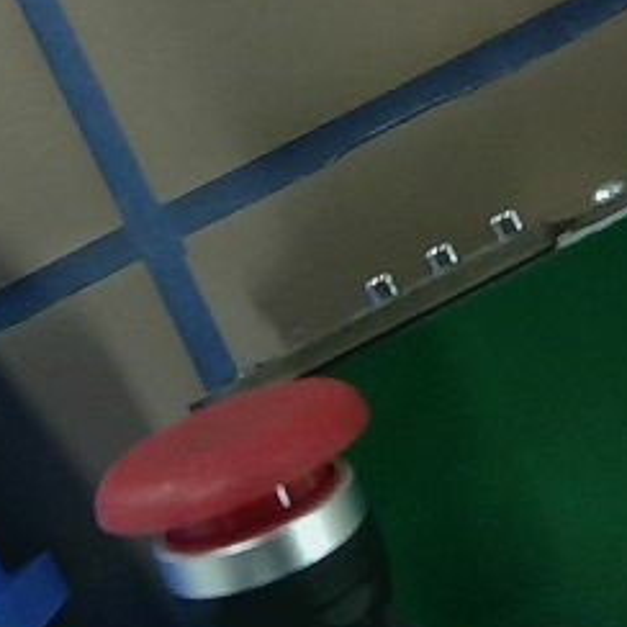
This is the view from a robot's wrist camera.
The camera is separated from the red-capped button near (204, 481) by 15 cm.
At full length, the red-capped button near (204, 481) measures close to 4 cm.
